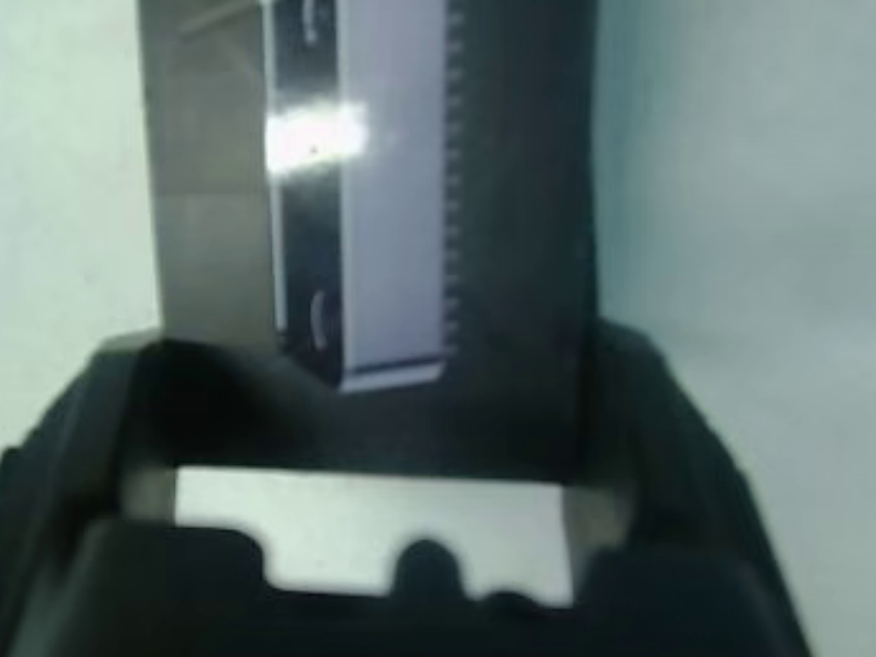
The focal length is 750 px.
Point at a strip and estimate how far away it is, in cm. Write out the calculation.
Pixel: (373, 67)
Edge pixels: (339, 87), (446, 87)
Apparent size = 446 - 339 = 107 px
Physical size ≈ 1.4 cm
Distance from the camera = focal length × physical size / apparent size = 750 × 1.4 / 107 = 9.8 cm
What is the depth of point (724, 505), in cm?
7.8
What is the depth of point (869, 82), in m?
0.119
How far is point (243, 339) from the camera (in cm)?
10.5
